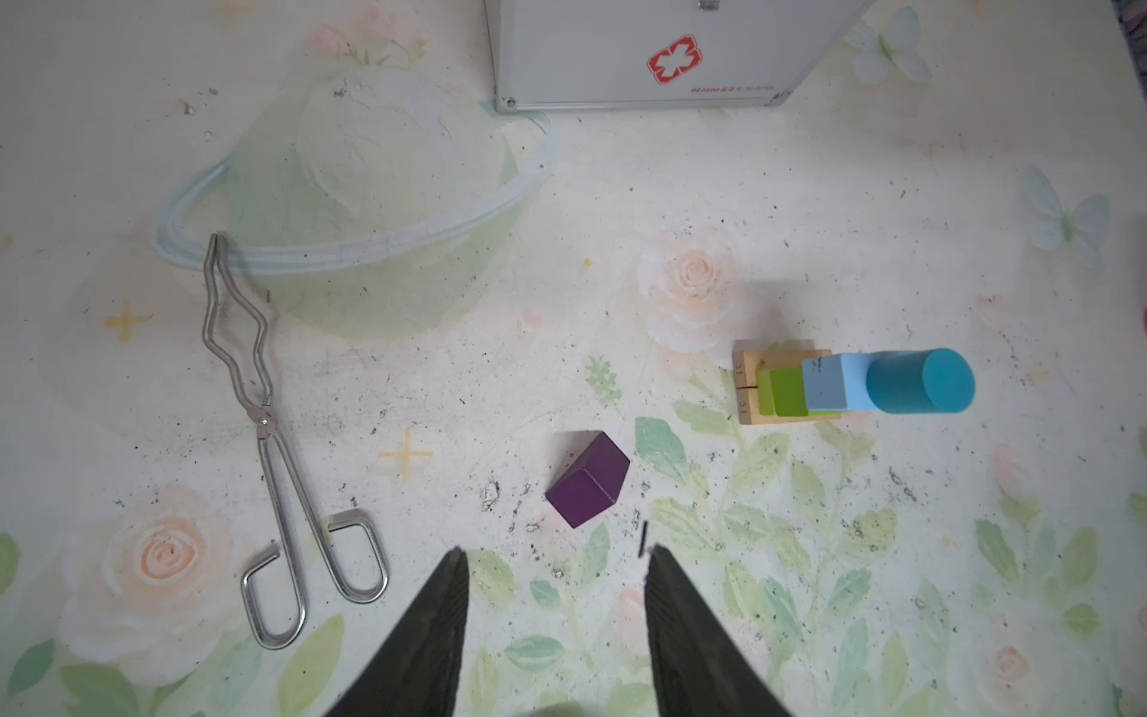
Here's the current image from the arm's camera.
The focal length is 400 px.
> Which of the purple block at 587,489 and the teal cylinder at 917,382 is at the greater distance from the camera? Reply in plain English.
Comparing the purple block at 587,489 with the teal cylinder at 917,382, the object at greater depth is the purple block.
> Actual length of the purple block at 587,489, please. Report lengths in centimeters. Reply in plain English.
The physical length of the purple block at 587,489 comes to roughly 5.6 cm.
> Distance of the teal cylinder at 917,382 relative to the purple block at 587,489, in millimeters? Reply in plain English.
The distance separating the purple block at 587,489 and the teal cylinder at 917,382 is roughly 180 mm.
